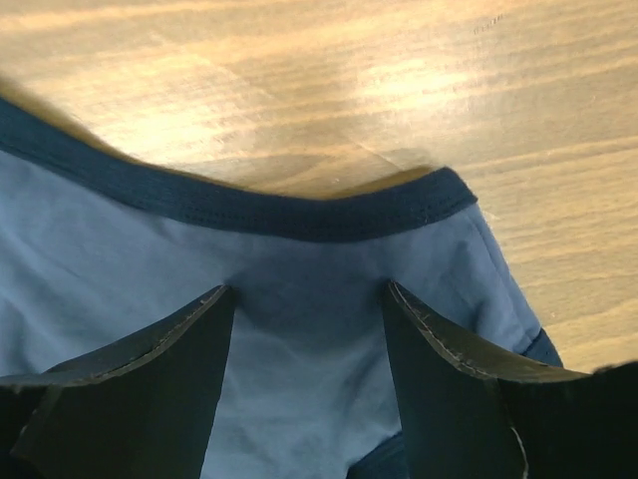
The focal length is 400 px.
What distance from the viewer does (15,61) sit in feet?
0.414

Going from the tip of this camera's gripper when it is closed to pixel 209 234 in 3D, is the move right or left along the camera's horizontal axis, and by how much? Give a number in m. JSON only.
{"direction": "left", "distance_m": 0.035}

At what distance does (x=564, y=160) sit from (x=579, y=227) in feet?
0.090

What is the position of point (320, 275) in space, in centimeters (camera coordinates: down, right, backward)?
(1.3, 0.0, -14.9)

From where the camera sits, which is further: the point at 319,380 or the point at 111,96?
the point at 319,380

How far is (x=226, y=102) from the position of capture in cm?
13.2

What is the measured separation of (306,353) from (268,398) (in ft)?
0.089

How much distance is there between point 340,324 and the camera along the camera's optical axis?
155mm

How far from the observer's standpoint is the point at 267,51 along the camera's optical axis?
0.128 meters

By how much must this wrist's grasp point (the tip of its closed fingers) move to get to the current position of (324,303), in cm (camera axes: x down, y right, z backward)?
(0.4, 0.7, -0.4)

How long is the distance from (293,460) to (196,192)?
0.416 ft

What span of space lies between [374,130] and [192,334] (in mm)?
89

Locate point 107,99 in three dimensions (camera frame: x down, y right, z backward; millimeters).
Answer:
(-48, -72, -131)

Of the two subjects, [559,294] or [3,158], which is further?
[559,294]

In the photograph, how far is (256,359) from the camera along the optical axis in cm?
16.0

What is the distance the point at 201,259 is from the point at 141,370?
0.076 metres

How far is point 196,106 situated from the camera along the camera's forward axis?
0.133 meters

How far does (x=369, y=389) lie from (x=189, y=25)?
150 millimetres

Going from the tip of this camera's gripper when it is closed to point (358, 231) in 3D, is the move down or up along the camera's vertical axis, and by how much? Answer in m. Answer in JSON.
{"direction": "up", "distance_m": 0.023}

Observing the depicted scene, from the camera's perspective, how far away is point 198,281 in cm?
15.0

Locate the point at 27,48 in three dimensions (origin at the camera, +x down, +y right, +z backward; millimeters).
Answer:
(-62, -94, -125)

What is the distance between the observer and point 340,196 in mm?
143

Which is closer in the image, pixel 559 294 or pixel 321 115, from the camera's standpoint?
pixel 321 115

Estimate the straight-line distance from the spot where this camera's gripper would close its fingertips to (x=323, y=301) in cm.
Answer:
0.8

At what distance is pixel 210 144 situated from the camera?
0.136 m
